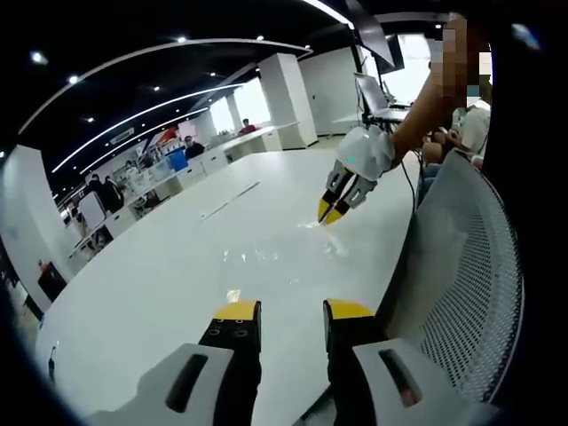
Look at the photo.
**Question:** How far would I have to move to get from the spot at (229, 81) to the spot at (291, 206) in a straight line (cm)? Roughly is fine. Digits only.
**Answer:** 606

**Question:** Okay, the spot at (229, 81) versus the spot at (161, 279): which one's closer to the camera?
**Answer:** spot at (161, 279)

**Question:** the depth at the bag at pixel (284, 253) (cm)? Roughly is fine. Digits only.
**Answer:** 36

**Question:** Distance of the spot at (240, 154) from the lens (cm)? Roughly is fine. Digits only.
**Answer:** 336

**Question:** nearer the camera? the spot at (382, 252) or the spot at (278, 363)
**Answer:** spot at (278, 363)

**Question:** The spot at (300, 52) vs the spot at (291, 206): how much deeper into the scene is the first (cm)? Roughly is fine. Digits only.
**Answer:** 316

